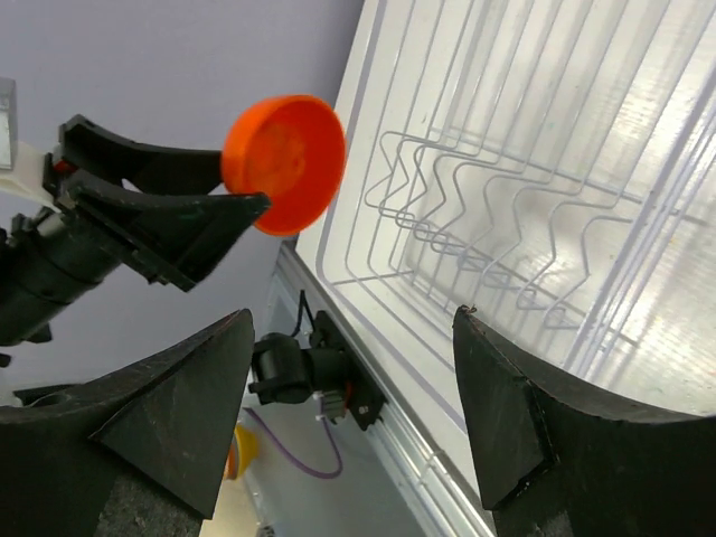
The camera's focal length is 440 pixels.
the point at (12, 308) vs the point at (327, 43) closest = point at (12, 308)
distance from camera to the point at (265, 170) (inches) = 14
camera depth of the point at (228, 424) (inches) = 5
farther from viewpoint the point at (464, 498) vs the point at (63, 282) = point at (464, 498)
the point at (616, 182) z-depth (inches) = 13
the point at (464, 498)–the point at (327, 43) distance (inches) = 26
